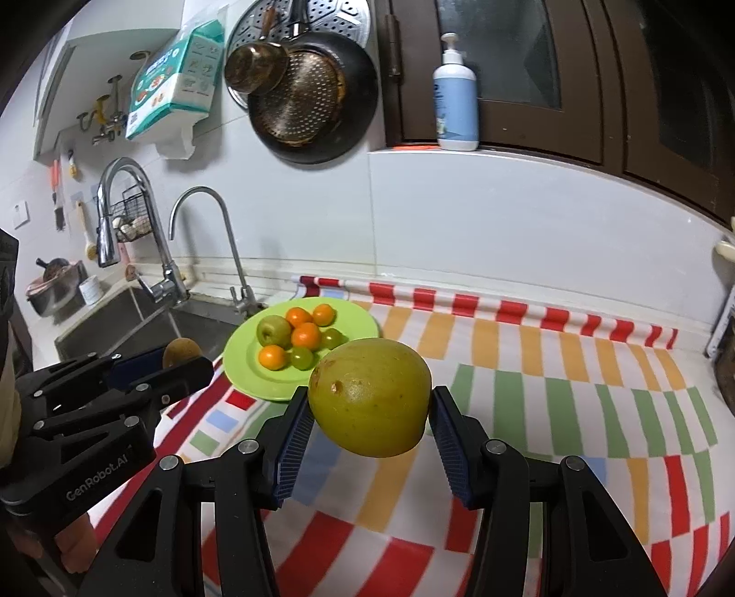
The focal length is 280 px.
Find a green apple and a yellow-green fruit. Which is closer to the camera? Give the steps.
Green apple: at (274, 330), depth ≈ 36.1 cm
Yellow-green fruit: at (371, 388), depth ≈ 9.0 cm
Compare the depths: 9.0 < 36.1
Answer: yellow-green fruit
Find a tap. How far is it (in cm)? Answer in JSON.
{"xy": [172, 287], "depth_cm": 55.6}
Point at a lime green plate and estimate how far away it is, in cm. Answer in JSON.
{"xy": [248, 376], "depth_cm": 32.9}
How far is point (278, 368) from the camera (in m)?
0.343
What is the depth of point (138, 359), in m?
0.125
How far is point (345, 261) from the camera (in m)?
0.485
